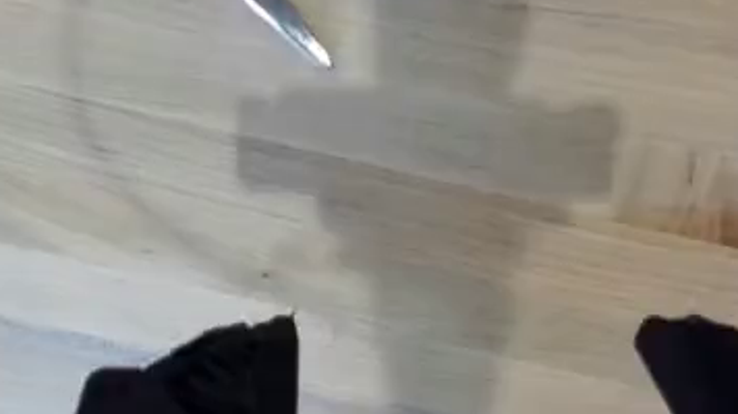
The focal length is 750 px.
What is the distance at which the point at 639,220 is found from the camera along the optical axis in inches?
16.52

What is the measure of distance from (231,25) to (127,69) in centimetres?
5.9

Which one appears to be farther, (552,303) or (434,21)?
(552,303)

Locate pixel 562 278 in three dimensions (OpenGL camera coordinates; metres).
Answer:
(0.106, -0.040, -0.427)

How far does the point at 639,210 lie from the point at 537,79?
0.090 m

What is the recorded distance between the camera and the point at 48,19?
1.265 ft

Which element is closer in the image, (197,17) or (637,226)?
(197,17)

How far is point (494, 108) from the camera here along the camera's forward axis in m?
0.403

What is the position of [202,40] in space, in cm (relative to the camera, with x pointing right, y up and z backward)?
(-8.6, 8.5, -39.0)

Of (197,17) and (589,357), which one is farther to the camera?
(589,357)

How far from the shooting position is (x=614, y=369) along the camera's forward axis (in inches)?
17.45

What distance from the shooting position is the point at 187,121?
1.314ft

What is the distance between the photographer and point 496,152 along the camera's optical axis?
0.409 metres

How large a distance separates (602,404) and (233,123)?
0.268 metres

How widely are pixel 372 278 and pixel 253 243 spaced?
6.9cm

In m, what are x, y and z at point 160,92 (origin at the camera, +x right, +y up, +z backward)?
(-0.110, 0.060, -0.396)

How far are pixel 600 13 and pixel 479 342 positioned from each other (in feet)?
0.604

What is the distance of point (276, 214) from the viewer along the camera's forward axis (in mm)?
415

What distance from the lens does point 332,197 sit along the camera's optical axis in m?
0.413

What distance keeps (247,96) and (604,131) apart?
7.28 inches

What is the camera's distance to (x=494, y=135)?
1.334ft
